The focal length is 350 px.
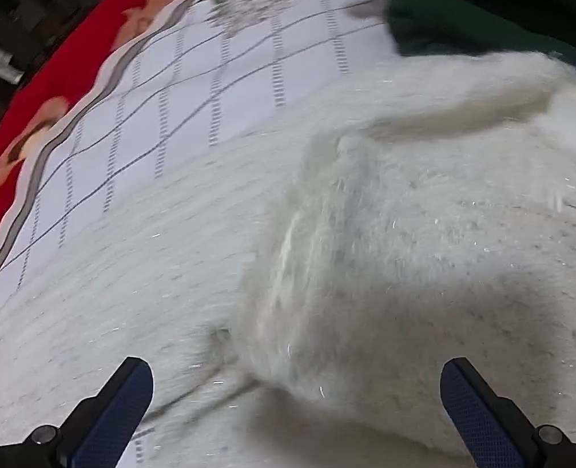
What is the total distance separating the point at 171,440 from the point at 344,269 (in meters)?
0.148

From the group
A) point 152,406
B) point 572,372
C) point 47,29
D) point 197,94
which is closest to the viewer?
point 572,372

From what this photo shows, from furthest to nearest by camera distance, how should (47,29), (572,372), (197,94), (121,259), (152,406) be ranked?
(47,29) > (197,94) > (121,259) > (152,406) > (572,372)

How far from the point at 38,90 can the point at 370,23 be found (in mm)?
459

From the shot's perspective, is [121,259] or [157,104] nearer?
[121,259]

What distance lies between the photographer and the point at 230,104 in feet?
0.879

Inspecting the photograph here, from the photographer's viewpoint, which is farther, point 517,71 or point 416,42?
point 416,42

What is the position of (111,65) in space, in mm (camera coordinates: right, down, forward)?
(-217, -212, 359)

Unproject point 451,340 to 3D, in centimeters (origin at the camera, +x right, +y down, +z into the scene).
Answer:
(8.8, 5.6, 16.8)

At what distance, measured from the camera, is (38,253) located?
27.0cm

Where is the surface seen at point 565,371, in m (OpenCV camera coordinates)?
(0.158, 0.075, 0.141)

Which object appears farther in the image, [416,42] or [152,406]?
[416,42]

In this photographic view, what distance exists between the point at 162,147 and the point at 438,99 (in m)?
0.215

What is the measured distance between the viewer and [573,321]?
0.149 m

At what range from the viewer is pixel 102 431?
6.9cm

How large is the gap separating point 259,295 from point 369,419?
0.309ft

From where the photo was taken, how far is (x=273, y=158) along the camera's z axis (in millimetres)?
235

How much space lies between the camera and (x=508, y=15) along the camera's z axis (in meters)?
0.198

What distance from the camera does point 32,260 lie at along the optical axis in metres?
0.270

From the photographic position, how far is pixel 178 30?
34.9 cm

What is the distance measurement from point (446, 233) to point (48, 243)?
0.324 m

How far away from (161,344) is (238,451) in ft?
0.265

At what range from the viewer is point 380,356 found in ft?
0.573
